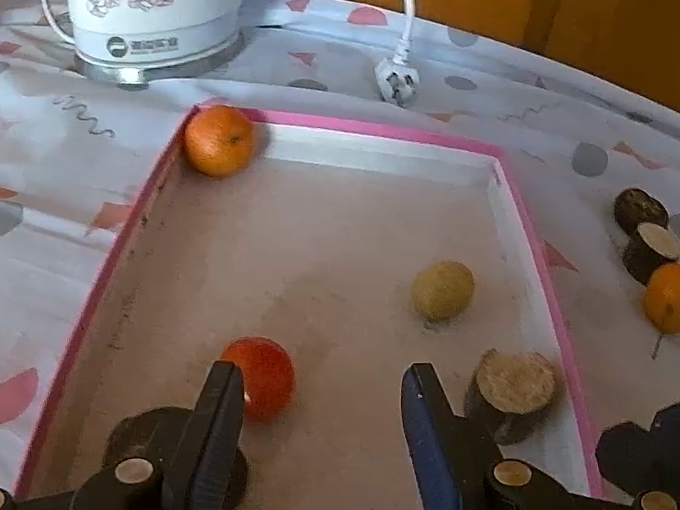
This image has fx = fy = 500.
Prompt: Which of the two, the orange at (221,141) or the yellowish fruit at (443,293), is physically smaller?
Response: The yellowish fruit

Prompt: Is the red fruit at (266,376) sitting left or right of the pink-rimmed tray at (529,244) in the photo?
Response: Left

Prompt: Which side of the image would the orange at (221,141) move toward on its way to the yellowish fruit at (443,293), the left or the right?
Response: Right

Prompt: To get the orange at (221,141) to the yellowish fruit at (443,293), which way does it have to go in the frame: down or up?
Response: Down

Prompt: Is the orange at (221,141) positioned nearer to the camera than the red fruit at (266,376), or farther away from it? Answer with closer or farther.
Response: Farther

Prompt: With the yellowish fruit at (443,293) as the fixed target, is the red fruit at (266,376) moved down or up in the image?
Response: Up

